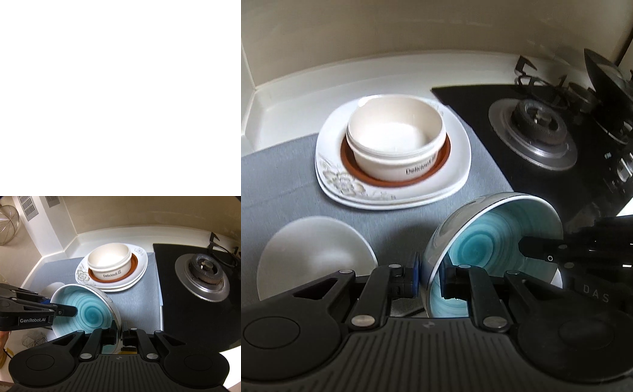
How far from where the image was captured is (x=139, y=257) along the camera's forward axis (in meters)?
0.33

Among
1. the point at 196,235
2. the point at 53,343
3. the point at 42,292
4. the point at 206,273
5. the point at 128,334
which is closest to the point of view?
the point at 53,343

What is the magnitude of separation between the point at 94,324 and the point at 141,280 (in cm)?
18.2

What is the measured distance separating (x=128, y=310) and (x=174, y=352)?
19.7cm

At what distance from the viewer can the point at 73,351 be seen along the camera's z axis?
6.2cm

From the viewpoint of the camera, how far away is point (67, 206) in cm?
35.5

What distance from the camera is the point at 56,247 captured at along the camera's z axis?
0.40 meters

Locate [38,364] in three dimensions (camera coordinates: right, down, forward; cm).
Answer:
(-4.2, 3.5, 3.9)

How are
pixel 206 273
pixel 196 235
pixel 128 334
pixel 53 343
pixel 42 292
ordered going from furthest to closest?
pixel 196 235 → pixel 42 292 → pixel 206 273 → pixel 128 334 → pixel 53 343

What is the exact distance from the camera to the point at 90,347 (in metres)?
0.07

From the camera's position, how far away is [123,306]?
26.0 cm

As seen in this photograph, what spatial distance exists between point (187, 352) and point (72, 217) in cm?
60.8

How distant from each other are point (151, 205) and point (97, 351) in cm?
51.4

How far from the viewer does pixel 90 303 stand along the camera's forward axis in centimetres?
16.0

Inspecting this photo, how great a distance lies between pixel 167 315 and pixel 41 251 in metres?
0.57

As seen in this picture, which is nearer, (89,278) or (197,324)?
(197,324)

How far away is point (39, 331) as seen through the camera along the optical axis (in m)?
0.24

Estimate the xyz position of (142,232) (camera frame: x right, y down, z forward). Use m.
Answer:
(0.106, -0.290, 0.444)

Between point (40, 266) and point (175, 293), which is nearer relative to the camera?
point (175, 293)

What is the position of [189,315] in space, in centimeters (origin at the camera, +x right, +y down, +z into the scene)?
(15.8, 4.3, 21.9)

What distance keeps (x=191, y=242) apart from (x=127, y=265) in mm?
365

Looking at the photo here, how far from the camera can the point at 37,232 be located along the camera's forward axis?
327 millimetres

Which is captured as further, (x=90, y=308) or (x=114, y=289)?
(x=114, y=289)
